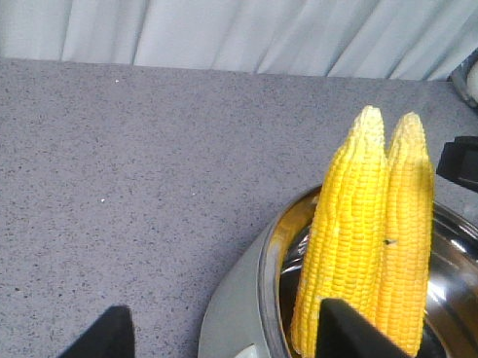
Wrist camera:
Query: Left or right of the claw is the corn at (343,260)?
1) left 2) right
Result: 2
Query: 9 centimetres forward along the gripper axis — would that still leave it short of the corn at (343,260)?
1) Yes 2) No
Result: 1
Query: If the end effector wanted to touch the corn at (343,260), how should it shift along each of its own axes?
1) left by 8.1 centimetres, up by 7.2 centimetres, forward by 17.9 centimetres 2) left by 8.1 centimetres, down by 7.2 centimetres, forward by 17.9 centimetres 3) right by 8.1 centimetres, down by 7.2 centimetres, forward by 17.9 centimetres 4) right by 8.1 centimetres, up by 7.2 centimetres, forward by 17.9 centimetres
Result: 3
